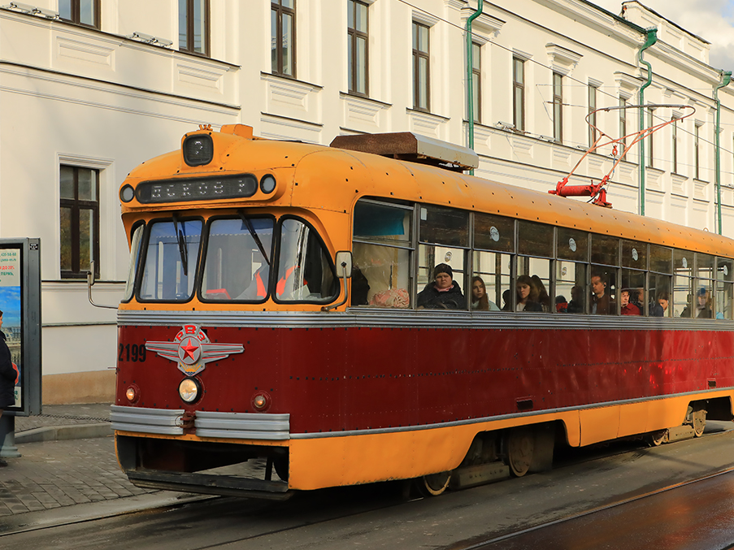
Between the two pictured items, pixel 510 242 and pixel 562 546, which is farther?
pixel 510 242

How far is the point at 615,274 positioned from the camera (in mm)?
12263

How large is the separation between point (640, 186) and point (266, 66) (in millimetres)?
18260

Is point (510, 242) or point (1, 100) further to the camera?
point (1, 100)

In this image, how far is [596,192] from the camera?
1380 cm

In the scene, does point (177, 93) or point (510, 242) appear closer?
point (510, 242)

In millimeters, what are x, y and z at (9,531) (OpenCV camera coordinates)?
(-2844, 2043, 8289)

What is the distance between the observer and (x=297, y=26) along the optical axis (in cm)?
2082

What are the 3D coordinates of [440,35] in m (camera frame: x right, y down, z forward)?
(1.79, -5.79, 24.89)

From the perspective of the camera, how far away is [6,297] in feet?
38.0

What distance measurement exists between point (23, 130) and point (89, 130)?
1234 millimetres

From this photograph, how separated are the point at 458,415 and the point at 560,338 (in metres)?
2.23

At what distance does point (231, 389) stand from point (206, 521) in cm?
139

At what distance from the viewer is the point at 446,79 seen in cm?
2499

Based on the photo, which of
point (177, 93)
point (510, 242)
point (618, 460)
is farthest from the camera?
point (177, 93)

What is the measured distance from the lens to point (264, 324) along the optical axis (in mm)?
7954

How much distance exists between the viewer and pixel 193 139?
853 centimetres

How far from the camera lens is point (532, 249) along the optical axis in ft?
34.5

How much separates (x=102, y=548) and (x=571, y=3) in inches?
1020

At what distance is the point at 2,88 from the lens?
1538cm

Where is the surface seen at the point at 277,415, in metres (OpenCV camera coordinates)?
(-0.68, 1.06, 7.83)

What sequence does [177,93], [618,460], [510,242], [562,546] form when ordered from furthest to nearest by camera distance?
[177,93] → [618,460] → [510,242] → [562,546]

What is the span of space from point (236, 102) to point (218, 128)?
77 cm
